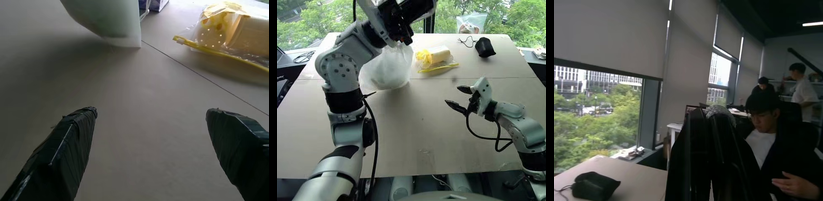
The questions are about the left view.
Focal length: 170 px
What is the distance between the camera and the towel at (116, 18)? 246 millimetres.
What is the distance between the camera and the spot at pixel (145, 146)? 175 millimetres.
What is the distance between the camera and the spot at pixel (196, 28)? 274 millimetres.
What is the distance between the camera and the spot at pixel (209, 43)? 269 millimetres.
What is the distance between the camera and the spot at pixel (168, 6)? 419 millimetres.
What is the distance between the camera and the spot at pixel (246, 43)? 254 millimetres.
